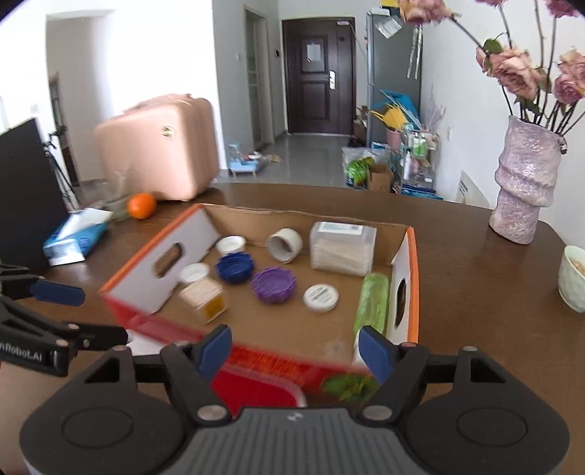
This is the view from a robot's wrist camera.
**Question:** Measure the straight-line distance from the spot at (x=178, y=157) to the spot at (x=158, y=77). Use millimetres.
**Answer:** 2668 millimetres

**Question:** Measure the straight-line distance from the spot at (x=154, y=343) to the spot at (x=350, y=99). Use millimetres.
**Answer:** 4566 millimetres

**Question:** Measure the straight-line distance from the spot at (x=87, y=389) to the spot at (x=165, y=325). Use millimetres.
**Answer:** 197 millimetres

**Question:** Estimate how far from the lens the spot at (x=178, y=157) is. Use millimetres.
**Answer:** 539 millimetres

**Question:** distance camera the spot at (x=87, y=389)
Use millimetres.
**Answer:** 50 millimetres

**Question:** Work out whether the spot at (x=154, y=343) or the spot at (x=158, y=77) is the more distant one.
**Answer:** The spot at (x=158, y=77)

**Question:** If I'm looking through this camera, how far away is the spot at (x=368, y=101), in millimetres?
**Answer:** 2591 millimetres

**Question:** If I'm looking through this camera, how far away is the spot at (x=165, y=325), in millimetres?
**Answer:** 232 millimetres

